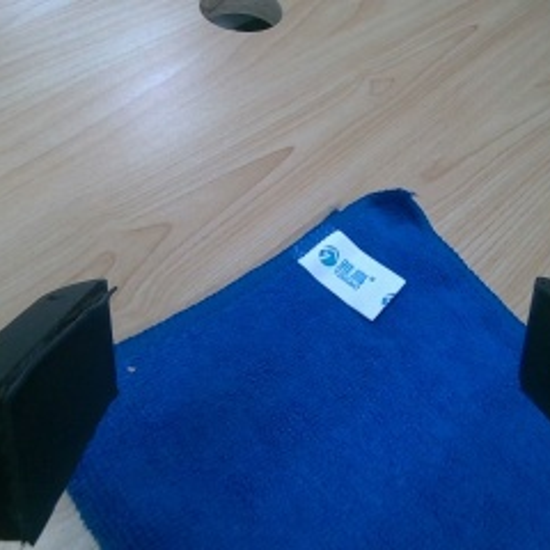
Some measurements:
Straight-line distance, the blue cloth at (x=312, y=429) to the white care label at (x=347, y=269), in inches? 2.4 in
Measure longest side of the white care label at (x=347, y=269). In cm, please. 3.3 cm
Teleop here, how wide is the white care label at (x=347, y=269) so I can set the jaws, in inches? 0.8 in
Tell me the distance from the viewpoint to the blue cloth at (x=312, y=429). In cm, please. 16.0 cm
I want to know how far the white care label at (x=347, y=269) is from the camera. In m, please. 0.187 m
